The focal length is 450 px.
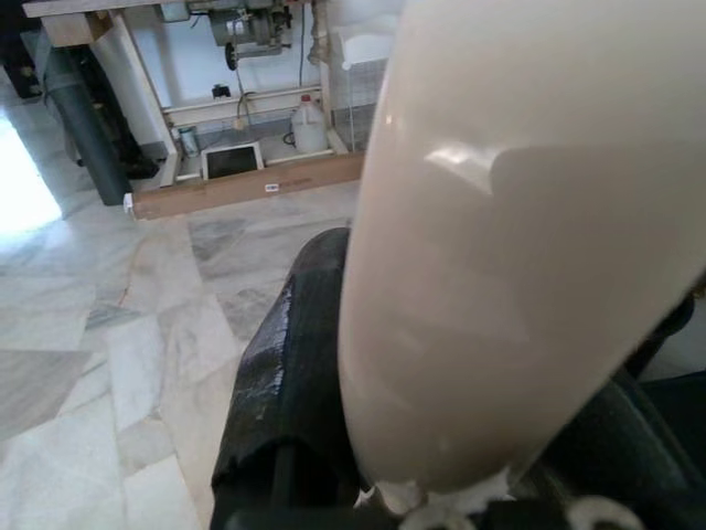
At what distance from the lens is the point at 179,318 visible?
3.865 feet

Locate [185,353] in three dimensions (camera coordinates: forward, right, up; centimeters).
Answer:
(107.8, -40.7, -22.8)

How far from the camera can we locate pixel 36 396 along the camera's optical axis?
101.5cm

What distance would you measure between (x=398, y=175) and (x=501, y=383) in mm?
34

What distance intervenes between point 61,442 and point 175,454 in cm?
25.7

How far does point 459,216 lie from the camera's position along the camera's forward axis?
58 mm

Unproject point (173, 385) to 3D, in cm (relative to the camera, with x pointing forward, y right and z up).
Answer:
(100.4, -40.7, -28.5)

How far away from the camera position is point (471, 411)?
2.77 inches

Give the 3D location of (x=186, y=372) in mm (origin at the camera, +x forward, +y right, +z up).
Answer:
(1032, -388, -262)

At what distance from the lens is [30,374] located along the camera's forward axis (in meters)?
1.07

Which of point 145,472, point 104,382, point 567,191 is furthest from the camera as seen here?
point 104,382

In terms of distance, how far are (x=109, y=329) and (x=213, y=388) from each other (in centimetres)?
38.9

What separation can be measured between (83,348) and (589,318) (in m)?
1.30

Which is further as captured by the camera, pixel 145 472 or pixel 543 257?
pixel 145 472

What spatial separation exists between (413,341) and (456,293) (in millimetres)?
11

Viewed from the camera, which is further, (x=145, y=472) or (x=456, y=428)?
(x=145, y=472)

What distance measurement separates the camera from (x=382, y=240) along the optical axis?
67mm

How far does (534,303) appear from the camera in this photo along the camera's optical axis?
6.0cm

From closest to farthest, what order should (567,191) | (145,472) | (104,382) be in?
(567,191), (145,472), (104,382)

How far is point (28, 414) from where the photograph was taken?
3.211 ft

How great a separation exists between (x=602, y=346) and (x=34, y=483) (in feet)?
3.63

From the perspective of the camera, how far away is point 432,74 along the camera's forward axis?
0.06 metres

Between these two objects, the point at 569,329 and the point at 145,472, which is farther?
the point at 145,472
